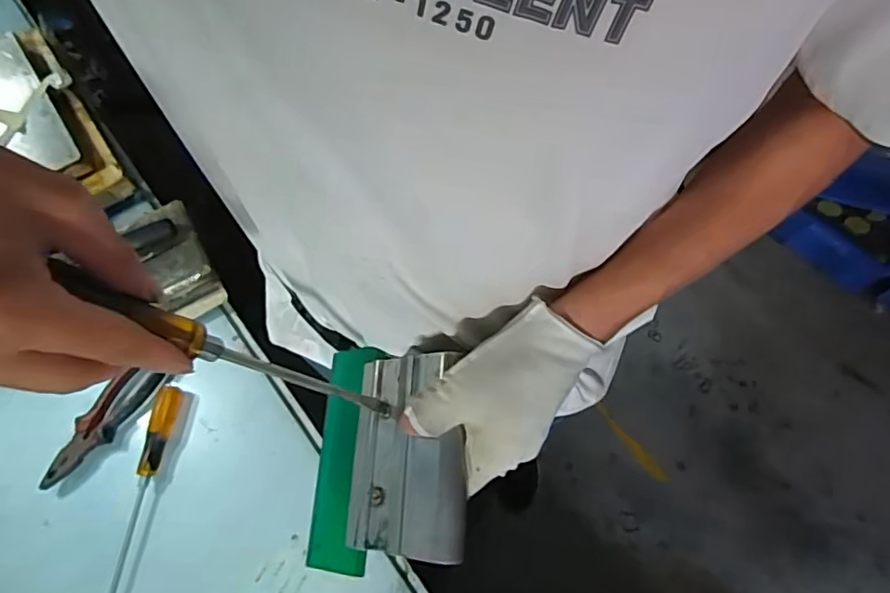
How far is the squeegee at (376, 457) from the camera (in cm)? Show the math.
Opposite edges: (362, 351), (362, 576)
Physical size ~ 15.8 cm
Size in pixels = 576 - 351 = 225 px
Focal length ~ 540 px
Distance = focal length * physical size / size in pixels = 540 * 15.8 / 225 = 37.9 cm
